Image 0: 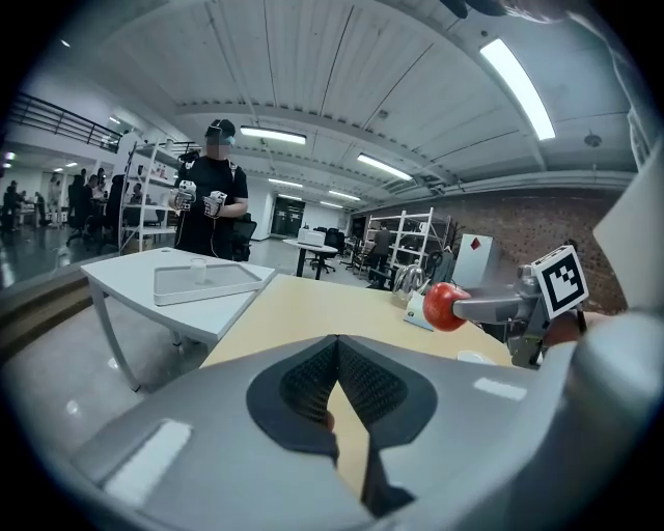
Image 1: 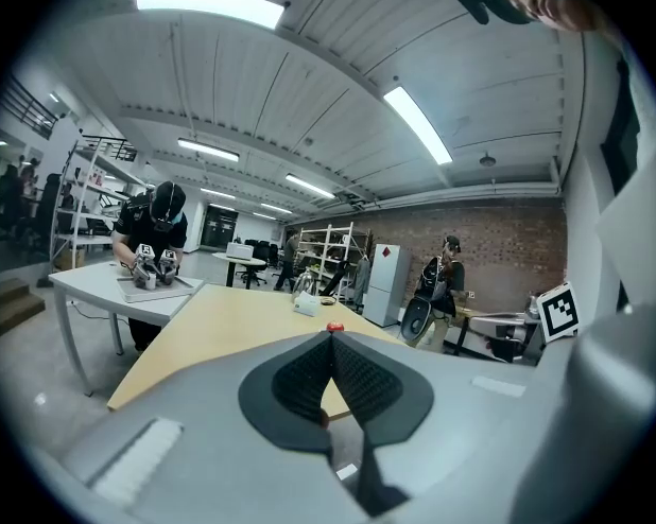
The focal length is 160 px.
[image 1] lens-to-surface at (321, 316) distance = 90 centimeters.
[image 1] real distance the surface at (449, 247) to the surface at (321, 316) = 147 centimeters.
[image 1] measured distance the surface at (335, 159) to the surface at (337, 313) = 274 centimeters.
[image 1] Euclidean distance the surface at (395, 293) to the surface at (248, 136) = 377 centimeters.
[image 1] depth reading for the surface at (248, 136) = 210 centimeters.
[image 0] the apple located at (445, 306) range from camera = 20 centimeters.
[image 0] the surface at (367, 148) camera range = 252 centimeters.
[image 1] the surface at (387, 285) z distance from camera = 270 centimeters.
